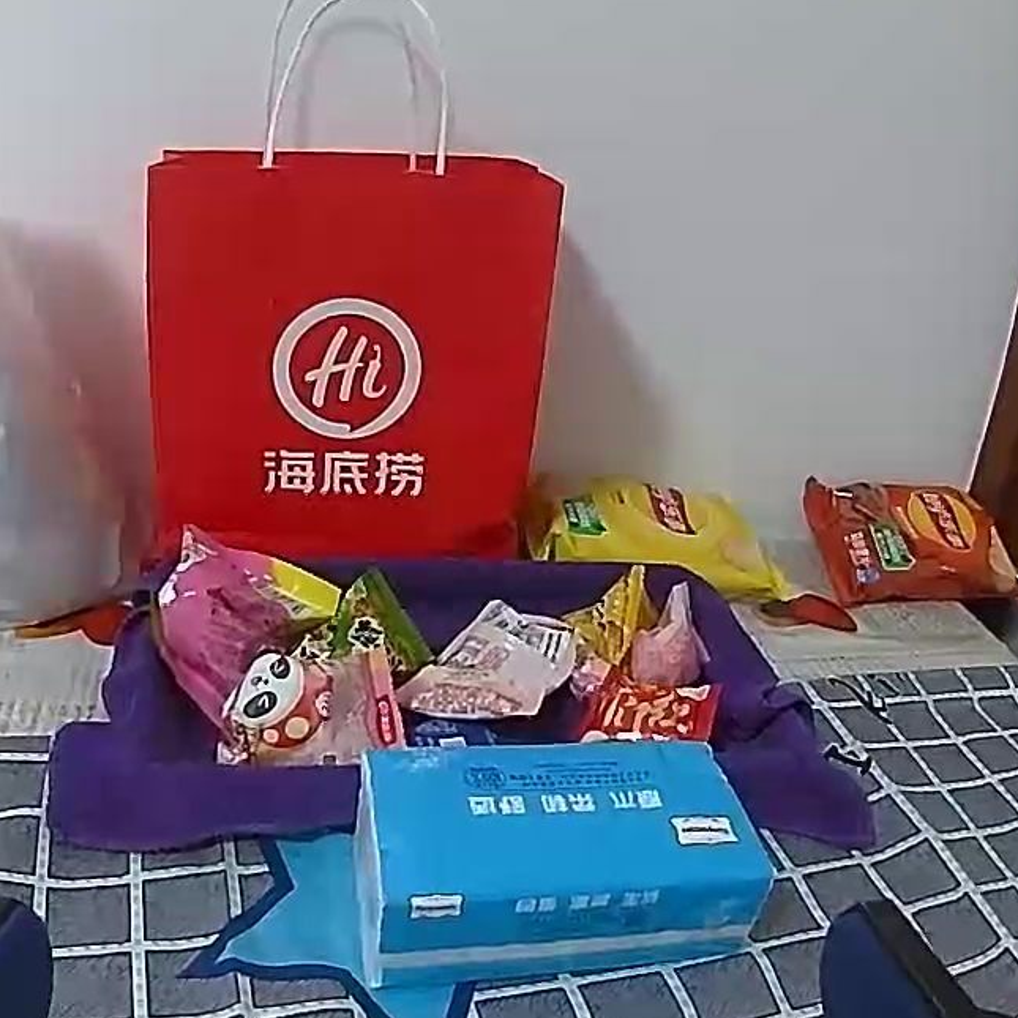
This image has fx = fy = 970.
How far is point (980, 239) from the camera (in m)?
0.651
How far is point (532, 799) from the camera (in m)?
0.373
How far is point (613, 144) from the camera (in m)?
0.582
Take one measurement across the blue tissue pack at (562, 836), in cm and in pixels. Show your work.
Physical span ≈ 9.1 cm
Edge pixels: (557, 746), (570, 970)
Span in pixels = sqrt((570 - 557)^2 + (970 - 746)^2) = 224 px
